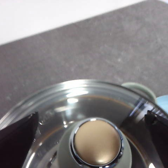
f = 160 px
1. How far does the knob seen at (x=97, y=141) lie from the point of view of this shot?
Roughly 13.9 centimetres from the viewpoint.
2. Side offset from my fingertips to the knob seen at (x=97, y=141)?
Best guess: 0.4 centimetres to the right.
